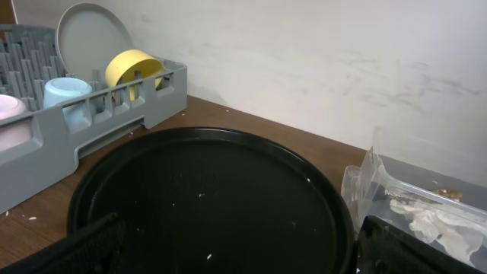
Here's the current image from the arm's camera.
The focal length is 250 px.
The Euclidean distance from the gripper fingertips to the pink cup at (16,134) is 0.32 m.
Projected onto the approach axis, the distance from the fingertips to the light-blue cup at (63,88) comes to 0.27 m.
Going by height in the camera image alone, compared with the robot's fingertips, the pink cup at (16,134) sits higher.
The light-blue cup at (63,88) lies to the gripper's left.
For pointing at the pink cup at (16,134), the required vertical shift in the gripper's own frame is down.
